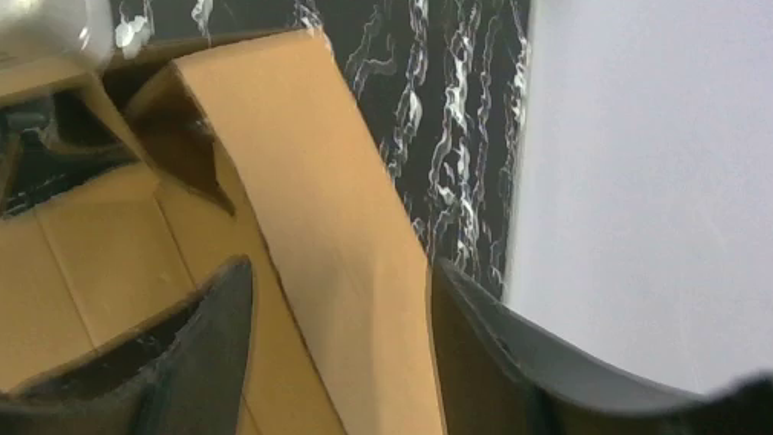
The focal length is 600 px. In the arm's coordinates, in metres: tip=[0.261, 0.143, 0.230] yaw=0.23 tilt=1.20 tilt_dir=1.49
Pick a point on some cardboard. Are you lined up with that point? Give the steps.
Cardboard: at (65, 276)
Spot straight below the gripper: (300, 281)
Gap right in the image ≈ -0.021 m
Gap up in the image ≈ 0.013 m
Image right, in the arm's axes = (cos(yaw), sin(yaw)) = (cos(0.23), sin(0.23)) = (0.974, 0.228)
Image up, in the arm's axes = (-sin(yaw), cos(yaw)) = (-0.228, 0.974)
Move = gap right × image right + gap up × image up = -0.021 × (0.974, 0.228) + 0.013 × (-0.228, 0.974) = (-0.023, 0.008) m
New position = tip + move = (0.261, 0.143) + (-0.023, 0.008) = (0.238, 0.151) m
Distance to move = √((-0.023)² + 0.008²) = 0.024 m
Lined up (within 0.02 m)? 0.024 ≥ 0.02, so no
